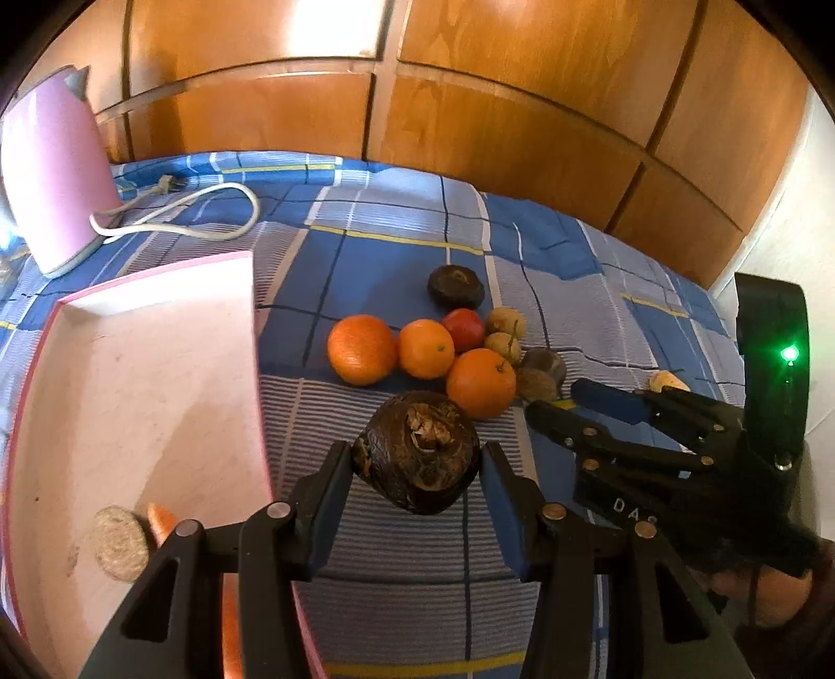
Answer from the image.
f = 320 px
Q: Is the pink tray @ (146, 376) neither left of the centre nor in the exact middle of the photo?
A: No.
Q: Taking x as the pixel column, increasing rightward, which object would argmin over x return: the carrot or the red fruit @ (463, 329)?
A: The carrot.
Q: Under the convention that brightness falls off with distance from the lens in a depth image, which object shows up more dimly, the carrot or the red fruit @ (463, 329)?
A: The red fruit.
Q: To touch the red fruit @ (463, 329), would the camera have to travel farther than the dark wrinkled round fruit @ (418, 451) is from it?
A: Yes.
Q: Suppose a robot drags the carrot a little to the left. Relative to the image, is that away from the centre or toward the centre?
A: Away from the centre.
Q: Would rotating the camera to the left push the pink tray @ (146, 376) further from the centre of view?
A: No.
